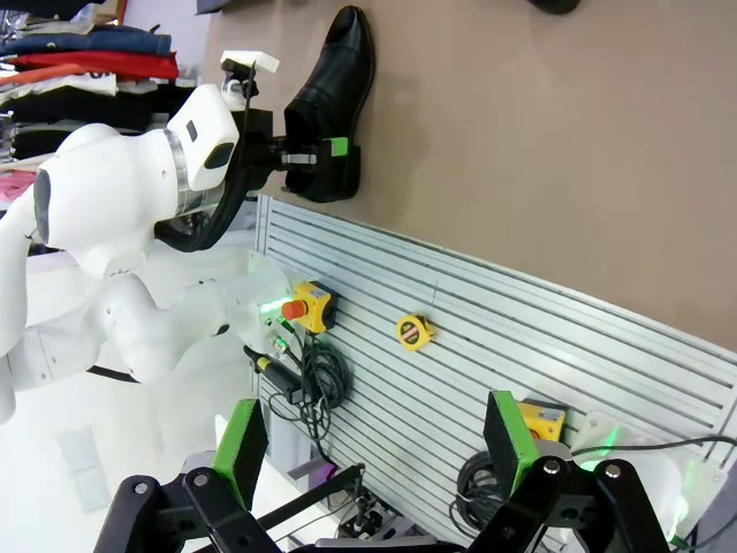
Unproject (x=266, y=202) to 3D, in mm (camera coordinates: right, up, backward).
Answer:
(-237, 196, -952)

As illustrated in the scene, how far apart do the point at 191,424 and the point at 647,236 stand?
2.234m

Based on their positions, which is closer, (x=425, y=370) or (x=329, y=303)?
(x=425, y=370)

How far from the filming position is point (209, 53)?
0.793 m

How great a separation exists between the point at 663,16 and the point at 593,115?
0.134 metres

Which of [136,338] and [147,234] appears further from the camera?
[136,338]

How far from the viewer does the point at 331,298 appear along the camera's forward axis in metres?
0.819

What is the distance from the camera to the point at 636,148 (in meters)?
0.314

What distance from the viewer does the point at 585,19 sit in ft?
1.024

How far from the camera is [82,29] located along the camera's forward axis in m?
1.130

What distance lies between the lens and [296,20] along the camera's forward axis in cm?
58.5

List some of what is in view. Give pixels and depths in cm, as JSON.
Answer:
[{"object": "yellow tape measure", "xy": [413, 332], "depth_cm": 68.8}, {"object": "slotted metal panel", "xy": [484, 324], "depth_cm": 61.7}]

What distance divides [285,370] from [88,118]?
4.194 ft

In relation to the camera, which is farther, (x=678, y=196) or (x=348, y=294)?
(x=348, y=294)

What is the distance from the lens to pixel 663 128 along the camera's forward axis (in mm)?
291

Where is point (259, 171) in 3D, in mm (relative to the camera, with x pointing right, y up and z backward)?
(-109, 115, -402)

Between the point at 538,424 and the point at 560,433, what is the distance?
66 mm

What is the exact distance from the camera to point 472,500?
24.56 inches
